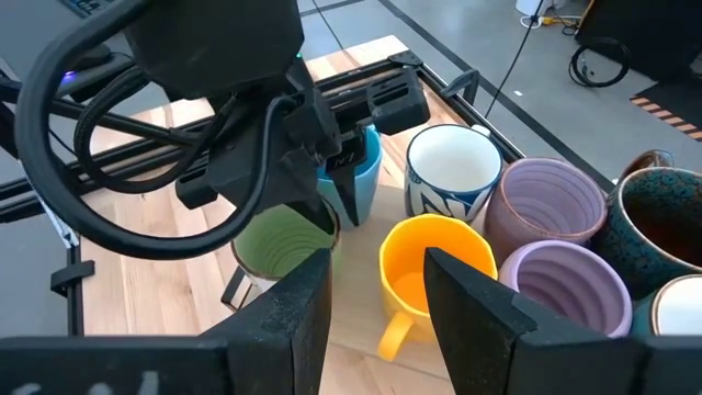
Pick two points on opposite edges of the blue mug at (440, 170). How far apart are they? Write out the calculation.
Actual size ~ 8.0 cm
Edge pixels: (405, 167), (498, 176)
Size in the image = sqrt((498 - 405)**2 + (176 - 167)**2) = 93 px
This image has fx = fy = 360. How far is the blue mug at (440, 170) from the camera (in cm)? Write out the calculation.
Distance from the camera = focal length * actual size / size in the image = 360 * 8.0 / 93 = 31.0 cm
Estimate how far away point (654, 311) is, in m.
0.226
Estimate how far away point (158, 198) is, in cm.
63.0
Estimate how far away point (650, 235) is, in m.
0.331
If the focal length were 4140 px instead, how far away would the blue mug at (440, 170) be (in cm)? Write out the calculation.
Distance from the camera = focal length * actual size / size in the image = 4140 * 8.0 / 93 = 356.1 cm
